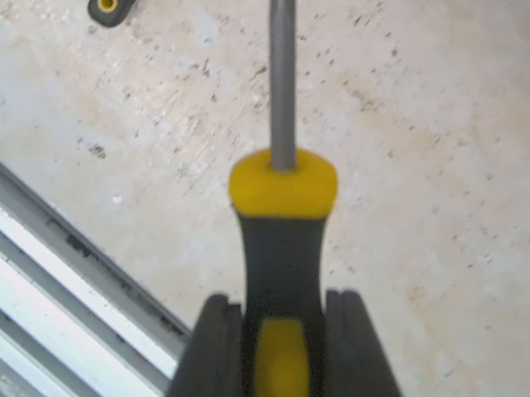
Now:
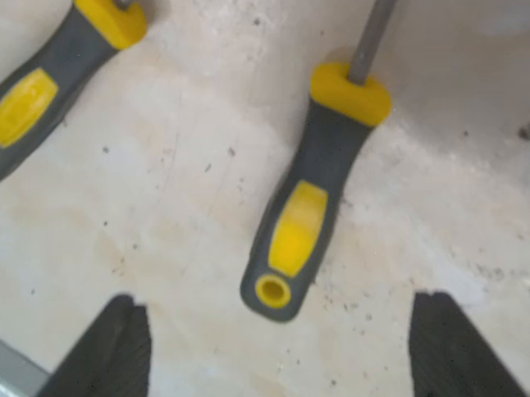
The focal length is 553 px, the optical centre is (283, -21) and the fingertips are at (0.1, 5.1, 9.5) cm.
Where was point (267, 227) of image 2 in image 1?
out of view
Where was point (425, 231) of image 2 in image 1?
out of view
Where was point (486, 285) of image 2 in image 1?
[220, 26]
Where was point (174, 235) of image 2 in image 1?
out of view
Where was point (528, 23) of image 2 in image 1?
out of view
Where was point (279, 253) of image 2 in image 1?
out of view
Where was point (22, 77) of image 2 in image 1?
out of view
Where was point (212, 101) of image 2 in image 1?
out of view
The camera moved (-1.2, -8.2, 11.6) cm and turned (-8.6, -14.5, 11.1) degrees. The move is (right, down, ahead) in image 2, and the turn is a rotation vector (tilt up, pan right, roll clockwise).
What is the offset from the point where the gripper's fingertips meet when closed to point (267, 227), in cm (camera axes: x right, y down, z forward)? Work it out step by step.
In image 1: out of view, so can't triangulate
Depth: about 11.8 cm
Right of the camera: about -0.3 cm
Down from the camera: about 4.9 cm
From the fingertips = (right, down, depth) - fingertips = (-0.3, 4.9, 11.8) - (0.1, 5.1, 9.5) = (-0.4, -0.2, 2.3) cm
Is that point where the fingertips would close? no
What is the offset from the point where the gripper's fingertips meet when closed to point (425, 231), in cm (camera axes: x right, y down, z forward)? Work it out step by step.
In image 1: out of view, so can't triangulate
Depth: about 12.3 cm
Right of the camera: about 3.2 cm
Down from the camera: about 5.2 cm
From the fingertips = (right, down, depth) - fingertips = (3.2, 5.2, 12.3) - (0.1, 5.1, 9.5) = (3.1, 0.1, 2.8) cm
Is that point where the fingertips would close? no
